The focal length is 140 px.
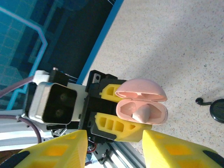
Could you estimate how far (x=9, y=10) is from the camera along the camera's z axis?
49.1 cm

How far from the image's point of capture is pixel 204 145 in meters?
0.28

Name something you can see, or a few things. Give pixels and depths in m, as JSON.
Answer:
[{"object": "open charging case", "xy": [140, 91], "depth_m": 0.122}]

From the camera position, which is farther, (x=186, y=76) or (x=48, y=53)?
(x=48, y=53)

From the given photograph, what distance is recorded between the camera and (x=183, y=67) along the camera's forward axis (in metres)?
0.36

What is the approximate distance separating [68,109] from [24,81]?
0.259 ft

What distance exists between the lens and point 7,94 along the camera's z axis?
58.0 cm

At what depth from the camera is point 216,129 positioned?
27.8cm

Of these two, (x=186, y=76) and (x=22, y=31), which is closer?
(x=186, y=76)

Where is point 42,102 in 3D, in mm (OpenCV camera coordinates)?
(-69, 17, 135)

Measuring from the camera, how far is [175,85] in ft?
1.19

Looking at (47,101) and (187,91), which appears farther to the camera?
(187,91)

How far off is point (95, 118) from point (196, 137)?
10.02 inches

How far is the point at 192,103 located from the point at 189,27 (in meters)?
0.21

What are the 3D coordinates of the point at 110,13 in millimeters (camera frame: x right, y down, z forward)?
(-9, -373, 705)

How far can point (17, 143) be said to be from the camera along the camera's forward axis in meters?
0.33

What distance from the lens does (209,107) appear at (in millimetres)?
286

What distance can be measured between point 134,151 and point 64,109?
12.34 inches
